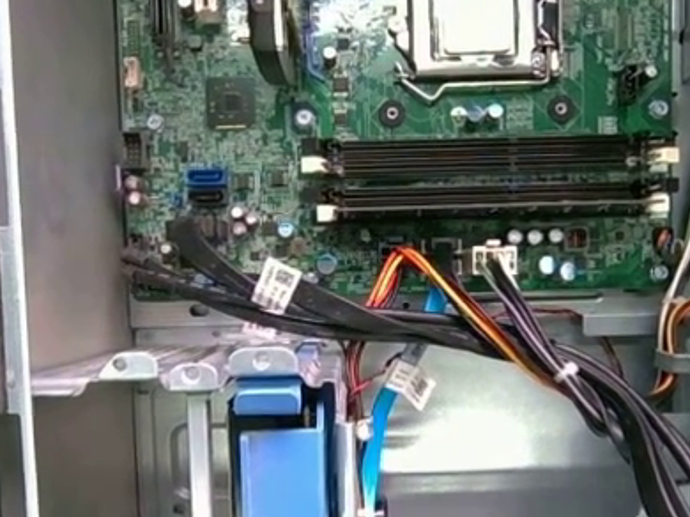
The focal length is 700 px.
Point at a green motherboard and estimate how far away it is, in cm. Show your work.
Position in the image: (437, 119)
Edge pixels: (121, 100), (671, 100)
Size in pixels = 671 - 121 = 550 px
Physical size ≈ 24.4 cm
Distance from the camera = focal length · physical size / size in pixels = 700 · 24.4 / 550 = 31.1 cm
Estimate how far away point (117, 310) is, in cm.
30.6
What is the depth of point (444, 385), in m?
0.34
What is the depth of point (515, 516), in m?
0.34
